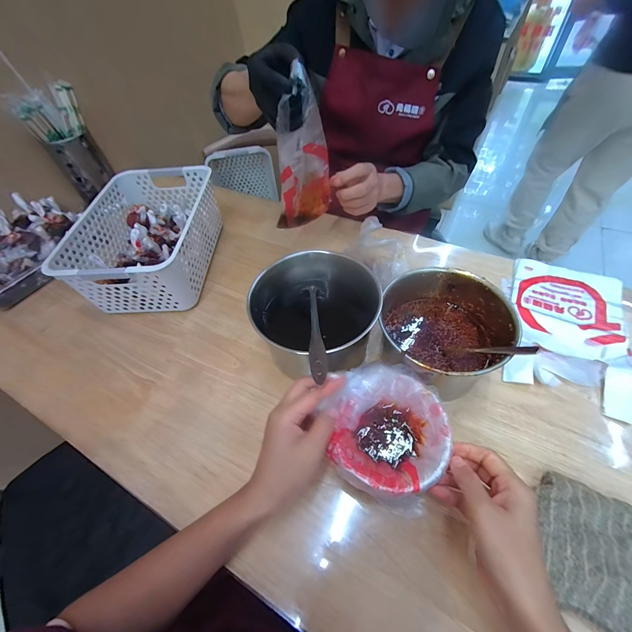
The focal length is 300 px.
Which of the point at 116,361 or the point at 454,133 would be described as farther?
the point at 454,133

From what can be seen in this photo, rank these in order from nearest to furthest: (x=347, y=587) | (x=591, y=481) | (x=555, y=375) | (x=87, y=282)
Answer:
(x=347, y=587)
(x=591, y=481)
(x=555, y=375)
(x=87, y=282)

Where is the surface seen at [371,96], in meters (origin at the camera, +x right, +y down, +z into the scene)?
(0.118, -0.467, 0.629)

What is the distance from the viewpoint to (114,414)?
419mm

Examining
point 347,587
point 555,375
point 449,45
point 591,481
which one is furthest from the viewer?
point 449,45

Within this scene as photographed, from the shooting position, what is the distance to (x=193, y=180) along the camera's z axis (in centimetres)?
60.5

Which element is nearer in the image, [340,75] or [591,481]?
[591,481]

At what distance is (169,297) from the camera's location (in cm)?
48.3

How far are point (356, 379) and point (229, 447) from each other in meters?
0.19

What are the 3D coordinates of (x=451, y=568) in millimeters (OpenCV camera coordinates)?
(137, 255, 298)

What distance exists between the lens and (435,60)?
59.5 cm

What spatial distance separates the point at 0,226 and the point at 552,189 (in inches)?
69.24

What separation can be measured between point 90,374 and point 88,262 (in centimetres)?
19.5

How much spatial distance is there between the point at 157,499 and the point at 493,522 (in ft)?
1.15

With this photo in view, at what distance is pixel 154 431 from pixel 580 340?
611 millimetres

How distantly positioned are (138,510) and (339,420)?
0.53 m

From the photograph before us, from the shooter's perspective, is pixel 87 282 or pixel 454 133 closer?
pixel 87 282

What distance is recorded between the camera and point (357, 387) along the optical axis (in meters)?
0.32

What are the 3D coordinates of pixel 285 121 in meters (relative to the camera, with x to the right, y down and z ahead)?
(-0.043, -0.271, 0.410)

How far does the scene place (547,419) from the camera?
1.224ft

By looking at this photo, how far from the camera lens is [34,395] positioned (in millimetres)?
423

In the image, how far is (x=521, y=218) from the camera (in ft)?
4.51

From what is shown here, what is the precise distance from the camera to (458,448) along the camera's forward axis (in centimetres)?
30.9
